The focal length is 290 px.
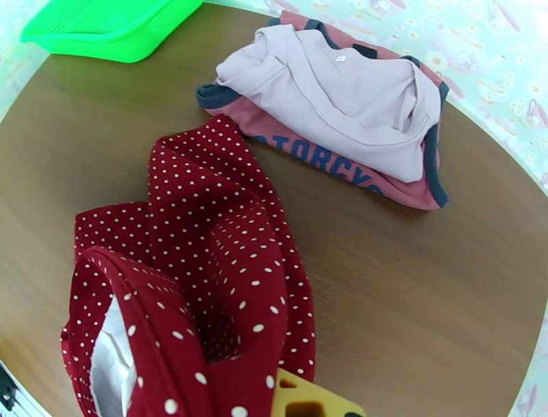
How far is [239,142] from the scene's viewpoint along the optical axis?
30.1 centimetres

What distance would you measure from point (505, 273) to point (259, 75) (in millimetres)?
440

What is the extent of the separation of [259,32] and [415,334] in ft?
1.433

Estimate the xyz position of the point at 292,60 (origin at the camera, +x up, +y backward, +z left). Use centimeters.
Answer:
(19.5, -29.2, -3.0)

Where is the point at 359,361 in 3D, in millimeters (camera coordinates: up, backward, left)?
(-145, -281, -102)

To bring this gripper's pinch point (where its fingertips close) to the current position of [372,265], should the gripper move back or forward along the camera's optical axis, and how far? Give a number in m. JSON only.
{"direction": "forward", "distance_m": 0.213}

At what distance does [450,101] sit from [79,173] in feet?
1.899

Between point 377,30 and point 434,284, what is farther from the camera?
point 377,30

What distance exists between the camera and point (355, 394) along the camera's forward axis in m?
0.273

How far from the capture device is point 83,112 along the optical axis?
330 millimetres

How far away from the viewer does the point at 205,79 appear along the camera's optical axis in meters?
0.344

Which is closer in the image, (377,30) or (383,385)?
(383,385)

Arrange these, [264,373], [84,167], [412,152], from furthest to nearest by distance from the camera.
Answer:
[84,167]
[412,152]
[264,373]

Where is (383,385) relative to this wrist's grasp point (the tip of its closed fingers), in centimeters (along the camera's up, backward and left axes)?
(-13.3, -18.6, -13.3)

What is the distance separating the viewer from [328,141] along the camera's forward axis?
28.9 cm

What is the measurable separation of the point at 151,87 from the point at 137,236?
0.214 m

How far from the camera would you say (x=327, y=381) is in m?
0.276

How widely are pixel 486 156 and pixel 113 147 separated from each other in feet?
1.829

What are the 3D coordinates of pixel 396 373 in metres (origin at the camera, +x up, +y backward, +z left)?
(-0.169, -0.279, -0.153)

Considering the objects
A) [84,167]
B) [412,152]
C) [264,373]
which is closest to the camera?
[264,373]

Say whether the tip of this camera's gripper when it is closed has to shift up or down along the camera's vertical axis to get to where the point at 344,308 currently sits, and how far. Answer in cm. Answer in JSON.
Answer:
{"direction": "down", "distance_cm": 3.6}

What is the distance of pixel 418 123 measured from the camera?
0.279 m

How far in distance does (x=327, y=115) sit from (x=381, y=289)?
0.652 feet

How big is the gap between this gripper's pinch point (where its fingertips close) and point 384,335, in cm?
24.8

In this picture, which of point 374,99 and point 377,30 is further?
point 377,30

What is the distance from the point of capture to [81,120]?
327 millimetres

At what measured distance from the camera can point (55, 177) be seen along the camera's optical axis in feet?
1.010
